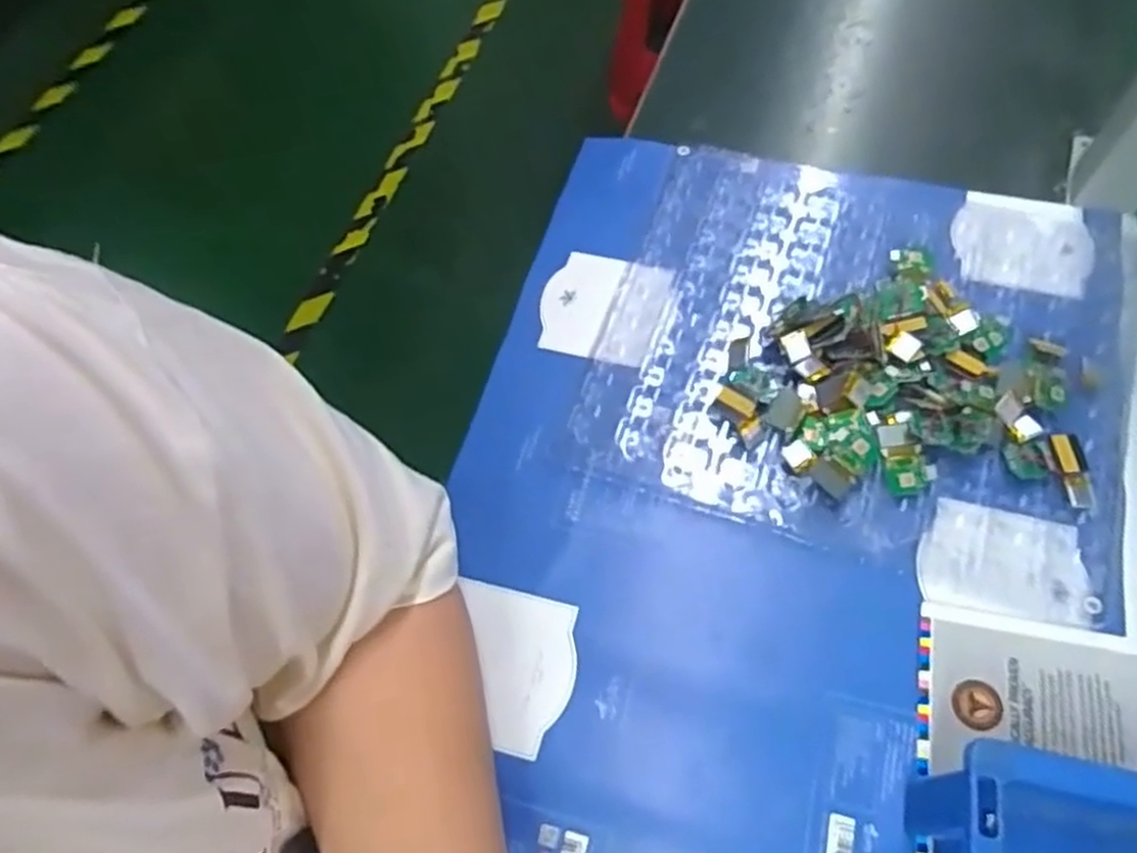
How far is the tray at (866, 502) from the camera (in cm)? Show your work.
Endpoints: (537, 336), (1128, 428)
True size ≈ 35.1 cm
Size in pixels = √((1128 - 537)² + (428 - 336)²) = 598 px
Focal length ≈ 780 px
Depth = focal length · true size / size in pixels = 780 · 35.1 / 598 = 45.8 cm
